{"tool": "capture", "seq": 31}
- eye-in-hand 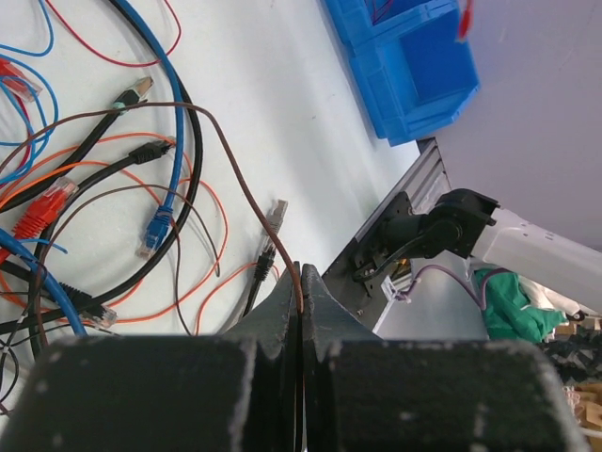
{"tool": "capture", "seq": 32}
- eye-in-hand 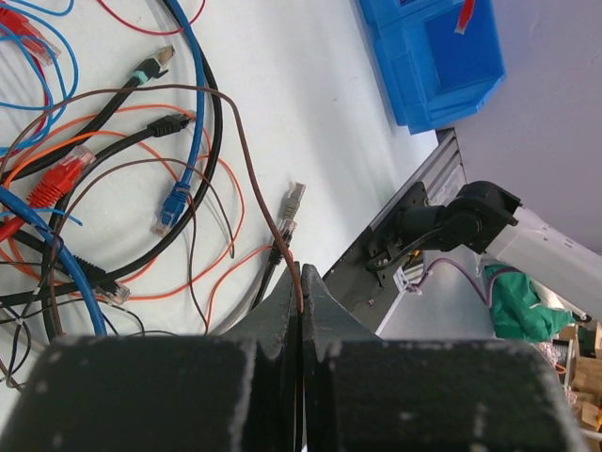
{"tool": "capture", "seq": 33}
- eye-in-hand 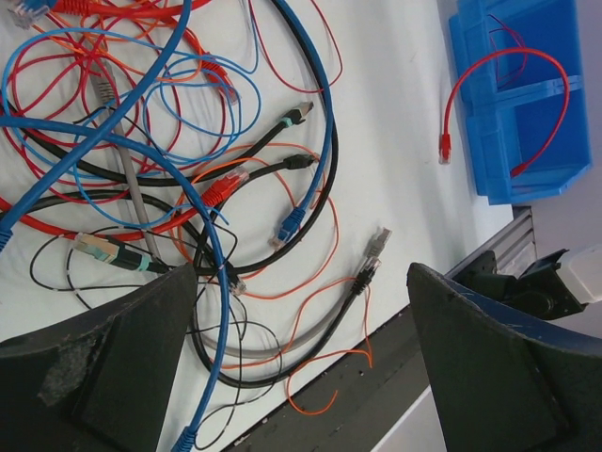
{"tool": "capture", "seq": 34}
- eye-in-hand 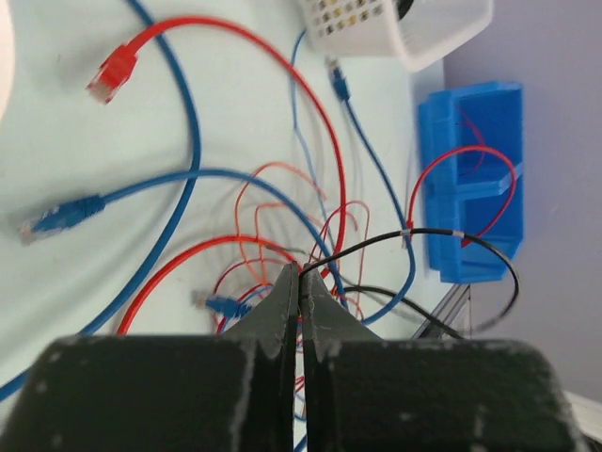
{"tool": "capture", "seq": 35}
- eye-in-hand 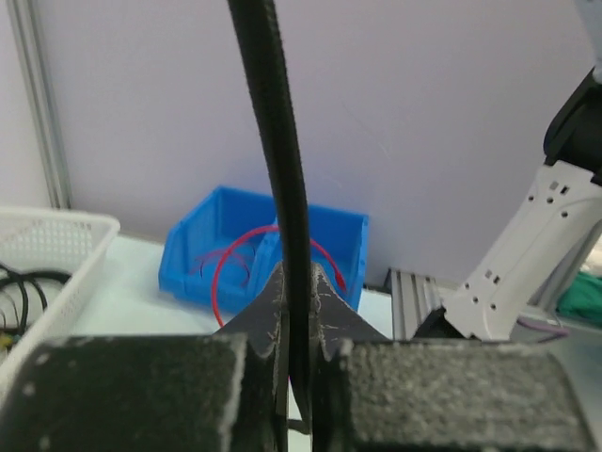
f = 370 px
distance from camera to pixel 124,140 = 73.0 cm.
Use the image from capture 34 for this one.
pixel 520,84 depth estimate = 66.1 cm.
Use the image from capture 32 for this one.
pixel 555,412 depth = 3.0 cm.
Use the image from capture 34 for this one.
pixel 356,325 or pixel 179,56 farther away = Pixel 179,56.
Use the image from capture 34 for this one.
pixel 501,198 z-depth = 72.8 cm.
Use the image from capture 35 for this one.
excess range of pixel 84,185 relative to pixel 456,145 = 17.5 cm.
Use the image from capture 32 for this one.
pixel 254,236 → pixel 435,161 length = 44.3 cm.
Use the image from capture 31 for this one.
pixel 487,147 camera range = 71.4 cm.
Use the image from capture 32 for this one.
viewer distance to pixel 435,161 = 66.1 cm.
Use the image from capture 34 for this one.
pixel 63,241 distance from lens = 20.5 cm.
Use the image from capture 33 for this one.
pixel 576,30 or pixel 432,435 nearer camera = Pixel 432,435.
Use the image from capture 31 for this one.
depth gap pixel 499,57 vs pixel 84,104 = 36.4 cm.
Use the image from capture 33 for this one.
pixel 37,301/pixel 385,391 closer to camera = Pixel 37,301.
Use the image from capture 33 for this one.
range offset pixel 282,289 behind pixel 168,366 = 22.1 cm.
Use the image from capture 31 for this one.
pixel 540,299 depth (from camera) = 79.4 cm.
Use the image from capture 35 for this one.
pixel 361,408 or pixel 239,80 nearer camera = Pixel 361,408.
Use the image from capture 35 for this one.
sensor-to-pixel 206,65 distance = 63.6 cm.
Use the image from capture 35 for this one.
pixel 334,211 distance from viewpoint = 70.2 cm.
